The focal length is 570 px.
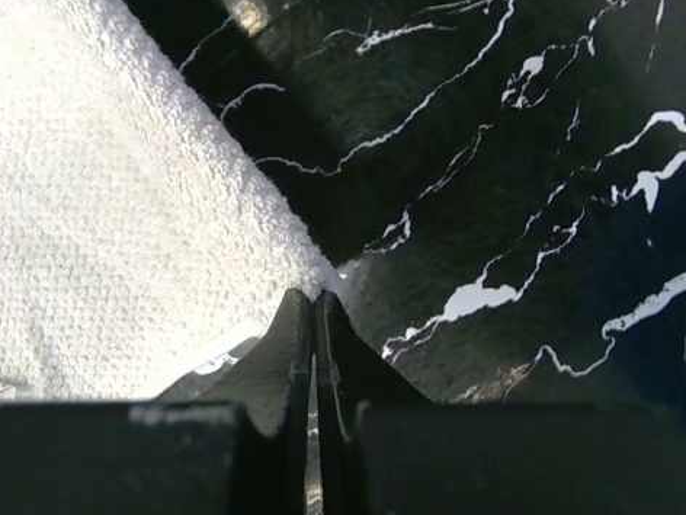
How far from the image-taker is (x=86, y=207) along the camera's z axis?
217 mm

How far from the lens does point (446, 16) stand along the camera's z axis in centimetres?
19.4

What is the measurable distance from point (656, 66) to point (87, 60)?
19.4 centimetres

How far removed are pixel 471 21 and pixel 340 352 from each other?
5.57 inches

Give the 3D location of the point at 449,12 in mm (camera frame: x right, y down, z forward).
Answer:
(37, -85, 194)

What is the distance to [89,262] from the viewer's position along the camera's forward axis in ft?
0.73

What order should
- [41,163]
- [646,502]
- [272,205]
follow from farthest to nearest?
[41,163] → [272,205] → [646,502]

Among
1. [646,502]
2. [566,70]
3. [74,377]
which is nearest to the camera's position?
[646,502]

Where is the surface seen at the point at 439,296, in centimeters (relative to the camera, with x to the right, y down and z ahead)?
(3.6, 1.4, 21.5)

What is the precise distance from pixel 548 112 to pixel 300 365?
143 millimetres

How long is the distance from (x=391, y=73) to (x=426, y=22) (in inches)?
0.82

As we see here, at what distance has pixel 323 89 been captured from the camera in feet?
0.67

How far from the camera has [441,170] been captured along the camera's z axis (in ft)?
0.67

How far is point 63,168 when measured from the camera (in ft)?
0.70

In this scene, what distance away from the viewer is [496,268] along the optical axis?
8.27 inches

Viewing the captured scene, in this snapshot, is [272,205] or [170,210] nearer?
[272,205]

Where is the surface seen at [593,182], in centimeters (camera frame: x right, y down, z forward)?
(8.7, -2.6, 19.9)

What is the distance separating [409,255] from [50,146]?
14.5 centimetres

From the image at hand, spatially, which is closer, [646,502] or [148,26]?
[646,502]

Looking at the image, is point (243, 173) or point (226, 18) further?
point (226, 18)

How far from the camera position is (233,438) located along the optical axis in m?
0.04

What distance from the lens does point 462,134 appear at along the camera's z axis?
0.20 m

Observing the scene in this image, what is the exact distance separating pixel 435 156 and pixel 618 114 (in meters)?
0.06
